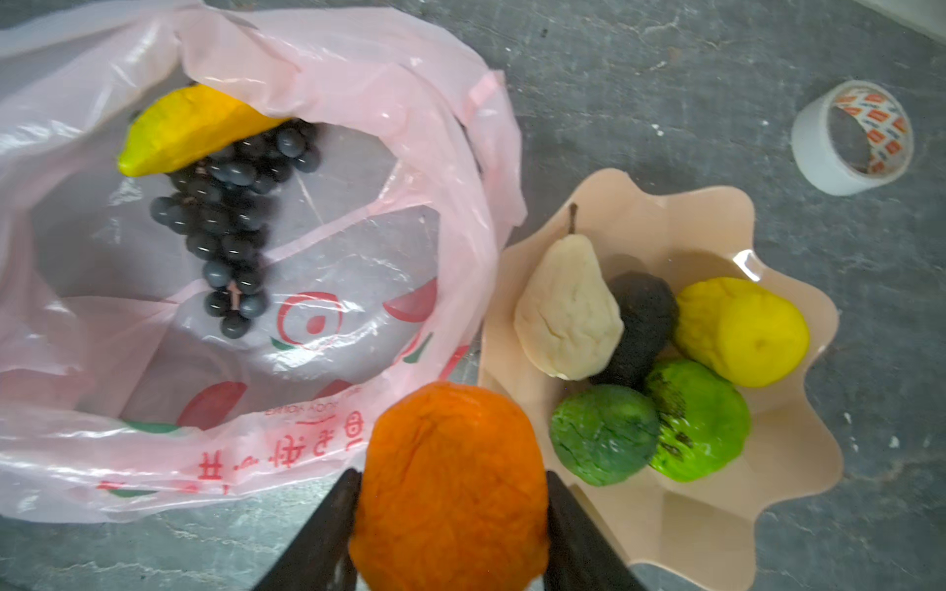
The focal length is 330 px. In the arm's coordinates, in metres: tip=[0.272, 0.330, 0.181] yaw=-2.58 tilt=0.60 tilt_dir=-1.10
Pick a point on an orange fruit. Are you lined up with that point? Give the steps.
Orange fruit: at (450, 434)
Going straight down, the gripper lands at: (449, 484)
Gap right in the picture ≈ 0.000 m
Gap up in the picture ≈ 0.017 m
Picture right, in the arm's axes = (cos(yaw), sin(yaw)) = (cos(-2.58), sin(-2.58)) = (-0.846, -0.533)
Picture up, in the arm's axes = (-sin(yaw), cos(yaw)) = (0.533, -0.846)
Move = gap right × picture right + gap up × picture up = 0.000 × (-0.846, -0.533) + 0.017 × (0.533, -0.846) = (0.009, -0.014) m
Target = tip + move = (0.272, 0.330) + (0.009, -0.014) = (0.281, 0.316) m
Distance to move = √(0.009² + (-0.014)²) = 0.017 m
Lined up (within 0.02 m)? 0.017 < 0.02, so yes
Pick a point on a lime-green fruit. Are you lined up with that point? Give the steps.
Lime-green fruit: at (701, 419)
Going straight down, the gripper lands at: (449, 484)
Gap right in the picture ≈ 0.159 m
Gap up in the picture ≈ -0.007 m, after correcting for the viewing angle (in raw pixels, the point is above the landing spot)
Picture right, in the arm's axes = (cos(yaw), sin(yaw)) = (cos(-2.58), sin(-2.58)) = (-0.846, -0.533)
Picture up, in the arm's axes = (-sin(yaw), cos(yaw)) = (0.533, -0.846)
Move = gap right × picture right + gap up × picture up = 0.159 × (-0.846, -0.533) + (-0.007) × (0.533, -0.846) = (-0.138, -0.079) m
Target = tip + move = (0.272, 0.330) + (-0.138, -0.079) = (0.134, 0.251) m
Distance to move = √((-0.138)² + (-0.079)²) = 0.159 m
Lined up (within 0.02 m)? 0.159 ≥ 0.02, so no
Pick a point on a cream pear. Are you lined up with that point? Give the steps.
Cream pear: at (569, 317)
Going straight down, the gripper lands at: (449, 484)
Gap right in the picture ≈ 0.078 m
Gap up in the picture ≈ 0.051 m
Picture right, in the arm's axes = (cos(yaw), sin(yaw)) = (cos(-2.58), sin(-2.58)) = (-0.846, -0.533)
Picture up, in the arm's axes = (-sin(yaw), cos(yaw)) = (0.533, -0.846)
Move = gap right × picture right + gap up × picture up = 0.078 × (-0.846, -0.533) + 0.051 × (0.533, -0.846) = (-0.039, -0.085) m
Target = tip + move = (0.272, 0.330) + (-0.039, -0.085) = (0.233, 0.245) m
Distance to move = √((-0.039)² + (-0.085)²) = 0.094 m
Lined up (within 0.02 m)? 0.094 ≥ 0.02, so no
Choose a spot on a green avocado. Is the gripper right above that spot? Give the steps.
Green avocado: at (604, 434)
Going straight down, the gripper lands at: (449, 484)
Gap right in the picture ≈ 0.097 m
Gap up in the picture ≈ -0.014 m, after correcting for the viewing angle (in raw pixels, the point is above the landing spot)
Picture right, in the arm's axes = (cos(yaw), sin(yaw)) = (cos(-2.58), sin(-2.58)) = (-0.846, -0.533)
Picture up, in the arm's axes = (-sin(yaw), cos(yaw)) = (0.533, -0.846)
Move = gap right × picture right + gap up × picture up = 0.097 × (-0.846, -0.533) + (-0.014) × (0.533, -0.846) = (-0.090, -0.040) m
Target = tip + move = (0.272, 0.330) + (-0.090, -0.040) = (0.182, 0.290) m
Distance to move = √((-0.090)² + (-0.040)²) = 0.098 m
Lined up (within 0.02 m)? 0.098 ≥ 0.02, so no
